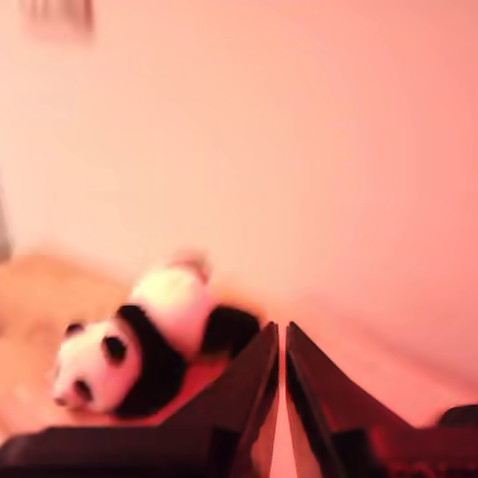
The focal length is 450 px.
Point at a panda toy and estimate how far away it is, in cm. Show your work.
Location: (122, 363)
Edge pixels: (119, 307), (178, 391)
Apparent size = sqrt((178 - 119)^2 + (391 - 307)^2) = 103 px
Real size ≈ 8.2 cm
Depth = focal length * real size / apparent size = 450 * 8.2 / 103 = 35.8 cm
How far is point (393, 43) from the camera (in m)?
0.440
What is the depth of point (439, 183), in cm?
48.4
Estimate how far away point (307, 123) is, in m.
0.517
